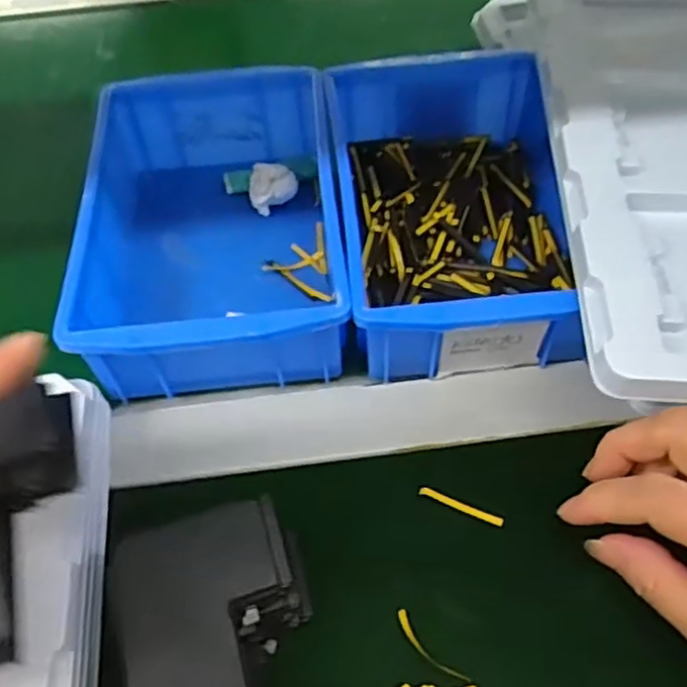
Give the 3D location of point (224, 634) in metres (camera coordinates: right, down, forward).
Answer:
(-0.044, 0.107, 0.256)

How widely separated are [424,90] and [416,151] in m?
0.038

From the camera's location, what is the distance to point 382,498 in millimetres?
318

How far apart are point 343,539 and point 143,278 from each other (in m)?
0.189

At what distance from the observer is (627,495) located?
259 millimetres

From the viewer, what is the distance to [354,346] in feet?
1.205

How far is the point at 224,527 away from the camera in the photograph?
27.9 cm

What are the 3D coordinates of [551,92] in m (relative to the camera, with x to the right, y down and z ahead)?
(0.116, -0.140, 0.386)

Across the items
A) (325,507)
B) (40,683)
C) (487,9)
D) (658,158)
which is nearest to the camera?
(40,683)

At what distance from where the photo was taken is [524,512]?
312 mm

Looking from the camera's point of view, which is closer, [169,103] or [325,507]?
[325,507]

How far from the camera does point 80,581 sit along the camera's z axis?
0.285 metres

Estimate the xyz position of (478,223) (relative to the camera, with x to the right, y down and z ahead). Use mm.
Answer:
(82, -73, 419)

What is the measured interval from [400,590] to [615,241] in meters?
0.181

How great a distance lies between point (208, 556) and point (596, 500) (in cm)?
15.3

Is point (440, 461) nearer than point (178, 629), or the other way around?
point (178, 629)

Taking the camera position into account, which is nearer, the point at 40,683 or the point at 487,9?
the point at 40,683

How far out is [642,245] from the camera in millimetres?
313

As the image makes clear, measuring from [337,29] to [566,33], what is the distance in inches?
8.98

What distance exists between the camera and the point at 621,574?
0.277 metres

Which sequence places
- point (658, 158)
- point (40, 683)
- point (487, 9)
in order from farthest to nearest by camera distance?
point (487, 9) → point (658, 158) → point (40, 683)

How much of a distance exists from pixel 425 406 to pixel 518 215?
0.146m

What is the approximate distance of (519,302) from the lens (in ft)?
1.025
